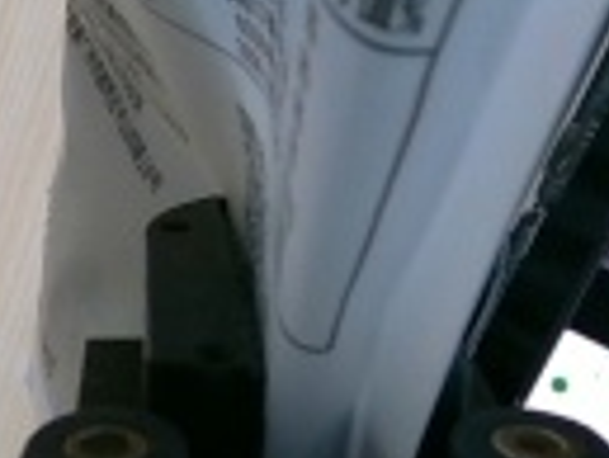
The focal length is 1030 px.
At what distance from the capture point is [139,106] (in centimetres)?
11.6

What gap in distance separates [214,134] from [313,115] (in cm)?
3.3

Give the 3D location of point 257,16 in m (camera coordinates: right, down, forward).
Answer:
(-0.004, -0.017, 0.083)

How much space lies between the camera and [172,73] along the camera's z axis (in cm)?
10.0

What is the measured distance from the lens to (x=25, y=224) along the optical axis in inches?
14.80

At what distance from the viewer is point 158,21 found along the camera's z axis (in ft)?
0.309

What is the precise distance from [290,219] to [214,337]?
0.049ft

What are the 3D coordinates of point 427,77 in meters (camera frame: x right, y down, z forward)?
(0.007, -0.009, 0.064)

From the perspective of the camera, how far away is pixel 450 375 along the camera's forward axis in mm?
79

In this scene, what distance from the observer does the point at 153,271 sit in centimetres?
9.2

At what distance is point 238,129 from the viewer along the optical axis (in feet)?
0.308

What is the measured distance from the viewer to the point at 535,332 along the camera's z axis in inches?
68.68

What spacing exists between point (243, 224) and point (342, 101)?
0.033 meters

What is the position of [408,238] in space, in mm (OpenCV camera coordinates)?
(7, 1, 70)

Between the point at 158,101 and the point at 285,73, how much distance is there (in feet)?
0.123

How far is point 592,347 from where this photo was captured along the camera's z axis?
1.716m

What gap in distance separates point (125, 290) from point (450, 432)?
0.071m
